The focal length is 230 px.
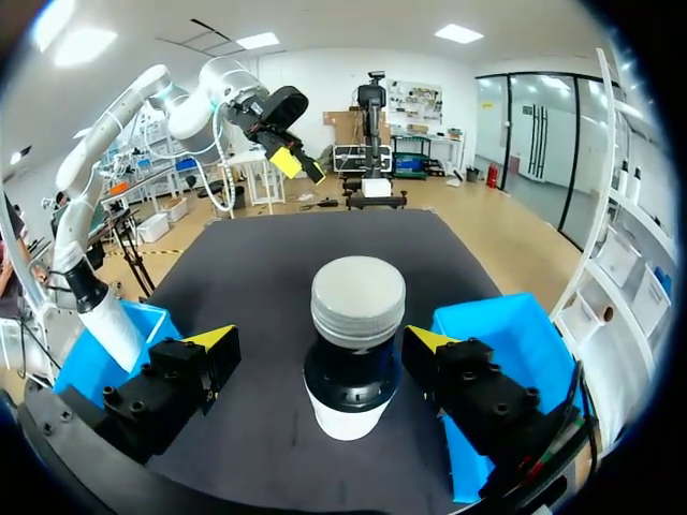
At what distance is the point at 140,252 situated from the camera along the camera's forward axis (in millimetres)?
1950

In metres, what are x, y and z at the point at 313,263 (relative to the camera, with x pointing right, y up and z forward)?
(-0.033, -0.023, 0.437)

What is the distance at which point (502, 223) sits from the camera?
220.6 cm

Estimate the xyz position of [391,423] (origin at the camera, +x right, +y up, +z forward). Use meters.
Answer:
(0.064, -0.184, 0.184)

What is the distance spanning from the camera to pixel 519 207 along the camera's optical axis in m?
2.60

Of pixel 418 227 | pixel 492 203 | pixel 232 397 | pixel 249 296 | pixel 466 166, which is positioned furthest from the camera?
pixel 466 166

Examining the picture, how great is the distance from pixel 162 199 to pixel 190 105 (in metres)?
4.46

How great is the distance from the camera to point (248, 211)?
8.759 ft

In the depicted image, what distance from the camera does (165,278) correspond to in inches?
15.74

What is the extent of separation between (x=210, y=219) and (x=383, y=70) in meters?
3.87

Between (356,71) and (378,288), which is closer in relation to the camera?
(378,288)

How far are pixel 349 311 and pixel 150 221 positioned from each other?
3.07 meters

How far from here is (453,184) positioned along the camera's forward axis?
3.30 meters

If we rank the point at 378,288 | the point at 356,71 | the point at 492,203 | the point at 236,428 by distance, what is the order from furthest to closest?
the point at 356,71, the point at 492,203, the point at 236,428, the point at 378,288

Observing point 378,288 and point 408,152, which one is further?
point 408,152

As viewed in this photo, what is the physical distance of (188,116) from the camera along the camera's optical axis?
1.056ft

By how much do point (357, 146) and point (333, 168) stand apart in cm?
64.5

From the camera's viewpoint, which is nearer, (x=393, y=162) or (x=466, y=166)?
(x=393, y=162)

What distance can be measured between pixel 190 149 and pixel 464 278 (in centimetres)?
61.7

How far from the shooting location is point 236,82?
0.989ft

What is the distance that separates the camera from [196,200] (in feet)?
10.54

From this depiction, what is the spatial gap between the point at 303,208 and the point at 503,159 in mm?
3759

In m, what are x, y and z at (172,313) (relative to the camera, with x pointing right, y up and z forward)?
(-0.280, -0.111, 0.319)
